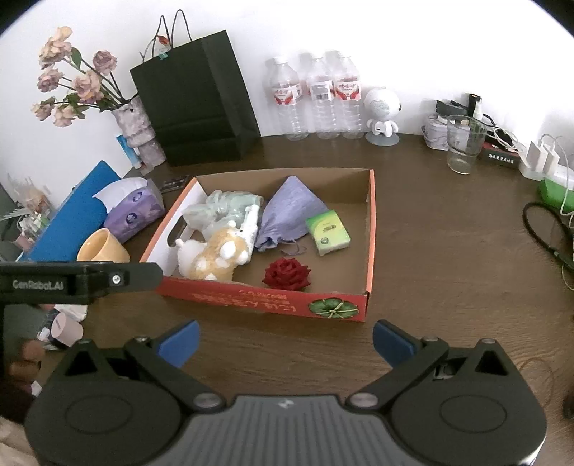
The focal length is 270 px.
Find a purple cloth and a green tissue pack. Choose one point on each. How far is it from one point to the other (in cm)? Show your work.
Purple cloth: at (290, 211), depth ≈ 41.5 cm
Green tissue pack: at (328, 233), depth ≈ 39.4 cm
Difference in the image plane ≈ 6.6 cm
Depth difference = 41.5 - 39.4 = 2.1 cm
Distance = √(difference in the image plane² + depth difference²) = √(6.6² + 2.1²) = 6.9 cm
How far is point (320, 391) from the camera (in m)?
0.282
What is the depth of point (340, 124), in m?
0.587
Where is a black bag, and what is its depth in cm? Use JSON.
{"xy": [197, 100], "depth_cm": 51.5}
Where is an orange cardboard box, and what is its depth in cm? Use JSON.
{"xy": [371, 229], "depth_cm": 31.7}
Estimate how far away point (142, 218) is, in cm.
52.3
